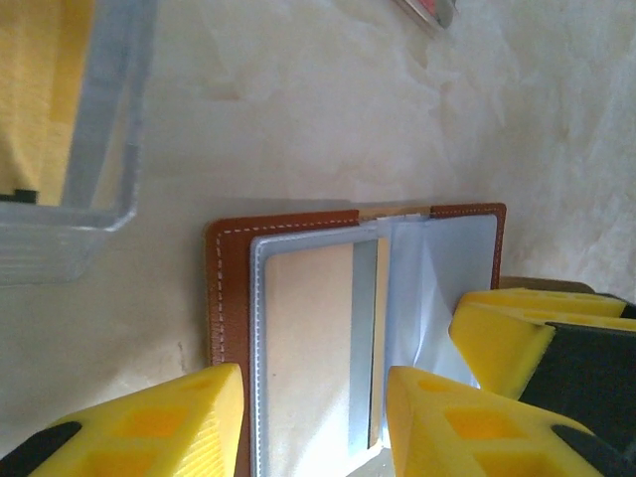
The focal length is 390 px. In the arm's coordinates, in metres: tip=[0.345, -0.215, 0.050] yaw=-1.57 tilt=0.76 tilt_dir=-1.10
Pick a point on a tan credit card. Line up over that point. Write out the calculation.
Tan credit card: at (308, 329)
Going straight down, the gripper lands at: (257, 350)
Offset right in the picture ≈ 0.018 m
Offset up in the picture ≈ 0.002 m
Picture right, in the arm's axes = (cos(yaw), sin(yaw)) = (cos(-1.57), sin(-1.57)) = (0.001, -1.000)
Picture up, in the arm's axes = (-sin(yaw), cos(yaw)) = (1.000, 0.001)
Move = offset right * picture right + offset up * picture up = 0.018 * (0.001, -1.000) + 0.002 * (1.000, 0.001) = (0.002, -0.018) m
New position = tip + move = (0.345, -0.215) + (0.002, -0.018) = (0.347, -0.233) m
Length of the move = sqrt(0.002^2 + (-0.018)^2) = 0.018 m
Already lined up (within 0.02 m)? 0.018 < 0.02, so yes
